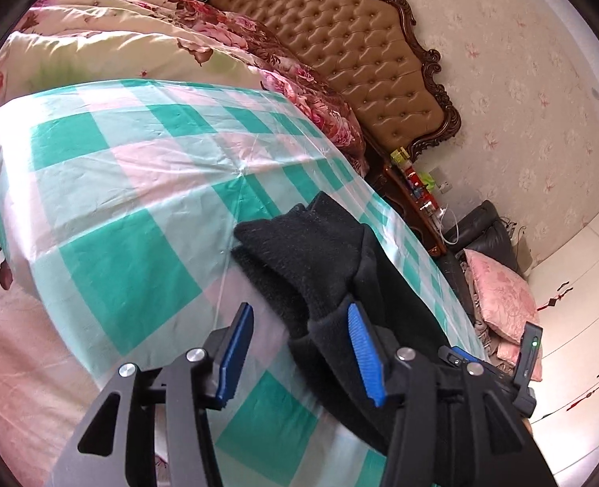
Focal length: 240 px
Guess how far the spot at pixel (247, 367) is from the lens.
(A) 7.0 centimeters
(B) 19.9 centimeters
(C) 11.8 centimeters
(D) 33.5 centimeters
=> C
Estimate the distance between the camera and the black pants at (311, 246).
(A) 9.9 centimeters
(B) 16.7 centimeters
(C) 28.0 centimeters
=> B
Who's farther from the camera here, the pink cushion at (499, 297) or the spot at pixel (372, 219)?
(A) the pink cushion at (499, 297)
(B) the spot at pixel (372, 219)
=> A
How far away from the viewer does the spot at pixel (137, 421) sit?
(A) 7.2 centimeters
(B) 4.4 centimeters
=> B
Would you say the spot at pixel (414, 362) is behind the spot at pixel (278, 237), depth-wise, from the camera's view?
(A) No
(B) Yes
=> A
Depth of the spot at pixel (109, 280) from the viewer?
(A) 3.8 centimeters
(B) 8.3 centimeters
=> B
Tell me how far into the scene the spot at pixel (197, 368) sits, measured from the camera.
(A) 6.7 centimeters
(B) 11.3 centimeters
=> A
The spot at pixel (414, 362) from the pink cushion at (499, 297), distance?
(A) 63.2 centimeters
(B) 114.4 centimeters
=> B
